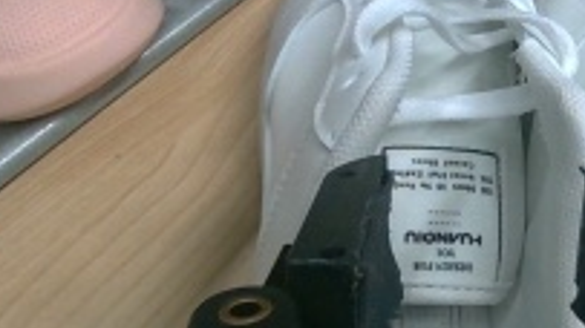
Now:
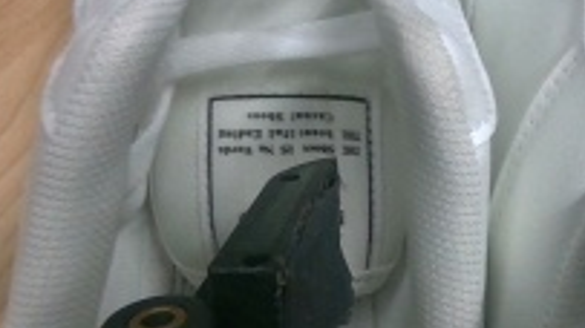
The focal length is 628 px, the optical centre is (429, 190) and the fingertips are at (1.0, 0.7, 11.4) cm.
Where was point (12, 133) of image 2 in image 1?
[189, 180]
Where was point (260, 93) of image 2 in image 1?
[421, 145]
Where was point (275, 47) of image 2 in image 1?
[440, 110]
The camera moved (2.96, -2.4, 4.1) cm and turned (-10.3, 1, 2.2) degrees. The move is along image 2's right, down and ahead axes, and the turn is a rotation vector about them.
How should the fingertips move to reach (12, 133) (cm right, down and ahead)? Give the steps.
Match in image 1: (189, 180)
Lens distortion: small
With the camera's turn undone = (189, 180) rotated by (10.3, -1, -2.2) degrees = (169, 75)
Parallax in x = 169 - 12 = 157 px
Pixels from centre = 169 - 429 = -260 px
Depth = (focal length · move right - pixels from centre · move ahead) / parallax = (628 · 2.96 - (-260) · 4.1) / 157 = (1858.88 - (-1066)) / 157 = 2924.88 / 157 = 18.6 cm
Right of the camera = (x - centre x) · depth / focal length = (12 - 429) · 18.6 / 628 = -12.4 cm
Down from the camera = (y - centre y) · depth / focal length = (133 - 190) · 18.6 / 628 = -1.7 cm
Offset = (right, down, depth) - fingertips = (-12.4, -1.7, 18.6) - (1.0, 0.7, 11.4) = (-13.4, -2.4, 7.2) cm
Between the fingers? no
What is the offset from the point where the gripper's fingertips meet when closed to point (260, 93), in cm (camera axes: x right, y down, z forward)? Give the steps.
Match in image 1: (421, 145)
Lens distortion: small
With the camera's turn undone = (421, 145) rotated by (10.3, -1, -2.2) degrees = (406, 29)
Parallax in x = 406 - 260 = 146 px
Pixels from centre = 406 - 429 = -23 px
Depth = (focal length · move right - pixels from centre · move ahead) / parallax = (628 · 2.96 - (-23) · 4.1) / 146 = (1858.88 - (-94.3)) / 146 = 1953.18 / 146 = 13.4 cm
Right of the camera = (x - centre x) · depth / focal length = (260 - 429) · 13.4 / 628 = -3.6 cm
Down from the camera = (y - centre y) · depth / focal length = (93 - 190) · 13.4 / 628 = -2.1 cm
Offset = (right, down, depth) - fingertips = (-3.6, -2.1, 13.4) - (1.0, 0.7, 11.4) = (-4.6, -2.8, 2.0) cm
Between the fingers? no
